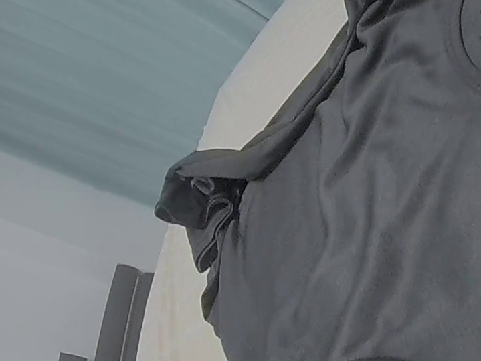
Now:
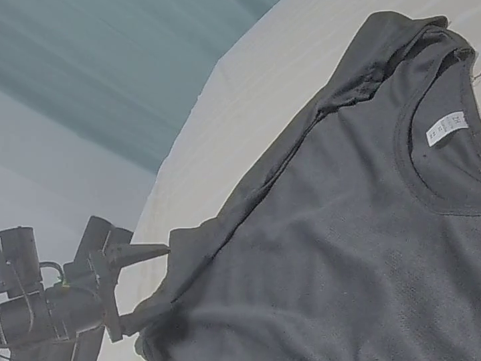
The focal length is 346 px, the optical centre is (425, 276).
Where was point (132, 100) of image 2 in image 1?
[139, 144]
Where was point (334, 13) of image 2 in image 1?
[326, 2]
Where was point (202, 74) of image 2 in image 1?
[204, 107]
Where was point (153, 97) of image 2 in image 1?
[160, 138]
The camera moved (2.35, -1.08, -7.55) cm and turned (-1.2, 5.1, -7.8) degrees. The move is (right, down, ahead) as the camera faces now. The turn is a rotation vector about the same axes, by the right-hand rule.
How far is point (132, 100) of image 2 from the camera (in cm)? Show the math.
Same point in image 1: (139, 144)
Lens distortion: too large to triangulate
Estimated depth ≈ 152.2 cm
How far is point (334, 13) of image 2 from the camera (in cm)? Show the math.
Same point in image 1: (326, 2)
Lens distortion: too large to triangulate
Estimated depth ≈ 52.5 cm
